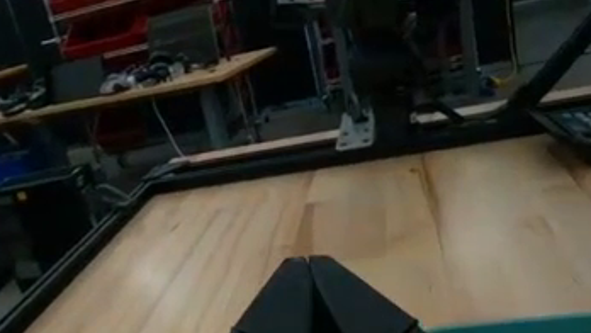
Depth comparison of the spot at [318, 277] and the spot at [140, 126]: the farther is the spot at [140, 126].
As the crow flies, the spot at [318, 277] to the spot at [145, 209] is 0.701 m.
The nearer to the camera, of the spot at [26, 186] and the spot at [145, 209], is the spot at [145, 209].
